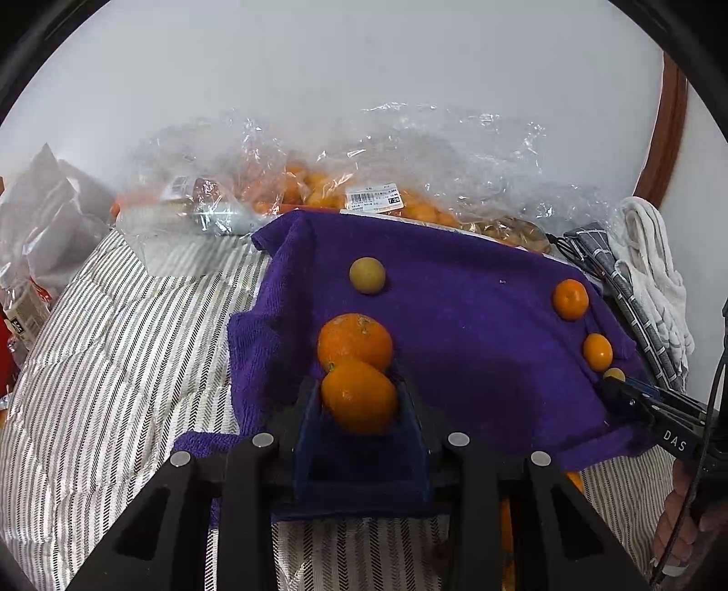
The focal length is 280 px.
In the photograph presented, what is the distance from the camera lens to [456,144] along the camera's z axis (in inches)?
11.20

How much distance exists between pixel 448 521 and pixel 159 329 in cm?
21.4

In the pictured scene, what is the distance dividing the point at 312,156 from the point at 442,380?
0.915 feet

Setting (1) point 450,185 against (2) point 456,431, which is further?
(1) point 450,185

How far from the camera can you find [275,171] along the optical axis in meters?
0.233

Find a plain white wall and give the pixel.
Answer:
(364, 59)

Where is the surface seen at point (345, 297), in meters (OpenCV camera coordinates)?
(-0.010, -0.013, 0.200)

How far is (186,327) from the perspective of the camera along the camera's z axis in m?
0.165

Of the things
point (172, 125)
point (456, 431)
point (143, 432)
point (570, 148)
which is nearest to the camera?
point (456, 431)

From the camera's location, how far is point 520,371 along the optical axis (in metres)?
0.182

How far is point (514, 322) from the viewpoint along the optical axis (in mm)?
219

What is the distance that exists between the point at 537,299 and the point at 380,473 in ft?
0.774

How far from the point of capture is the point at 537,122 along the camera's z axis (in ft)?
0.859

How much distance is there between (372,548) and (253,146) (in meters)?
0.333

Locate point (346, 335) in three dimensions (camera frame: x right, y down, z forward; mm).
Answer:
(-7, 10, 140)

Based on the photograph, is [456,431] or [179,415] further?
[179,415]

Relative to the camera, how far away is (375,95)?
10.36 inches

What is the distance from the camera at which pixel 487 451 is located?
0.226 ft
